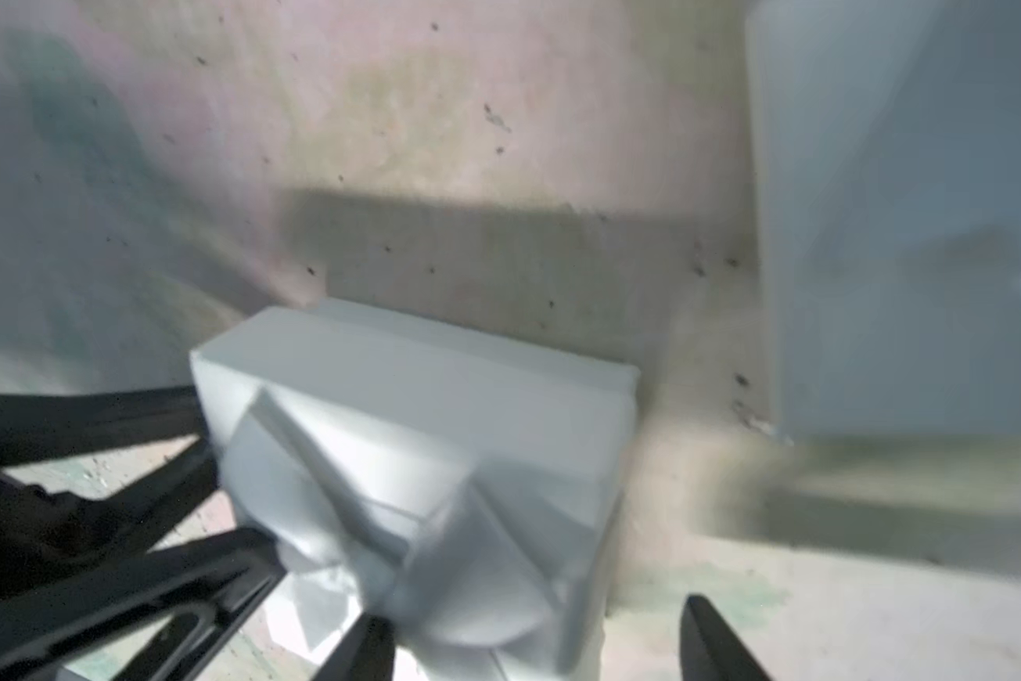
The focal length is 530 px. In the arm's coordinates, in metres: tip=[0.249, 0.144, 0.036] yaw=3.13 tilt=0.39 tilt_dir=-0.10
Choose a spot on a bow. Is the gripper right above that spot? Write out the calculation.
Bow: at (417, 566)
Spot straight below the gripper: (529, 620)
Error right in the image ≈ -0.013 m
Error up in the image ≈ 0.021 m
Image right, in the arm's axes = (cos(yaw), sin(yaw)) = (cos(3.13), sin(3.13)) = (-1.000, 0.012)
Image up, in the arm's axes = (-sin(yaw), cos(yaw)) = (-0.012, -1.000)
Move = error right × image right + error up × image up = -0.013 × (-1.000, 0.012) + 0.021 × (-0.012, -1.000) = (0.013, -0.021) m
Target = tip + move = (0.249, 0.144) + (0.013, -0.021) = (0.262, 0.123) m
Length of the move = √(0.013² + (-0.021)²) = 0.025 m
Lined up (within 0.02 m)? 0.025 ≥ 0.02, so no
